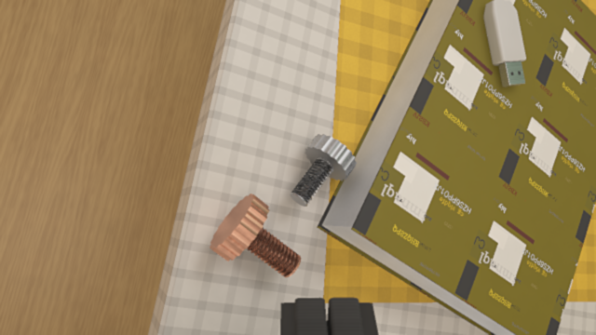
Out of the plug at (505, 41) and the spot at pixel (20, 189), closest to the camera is the plug at (505, 41).
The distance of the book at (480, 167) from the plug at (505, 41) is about 6.5 cm.
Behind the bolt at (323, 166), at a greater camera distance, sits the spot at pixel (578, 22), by 5.9 cm.
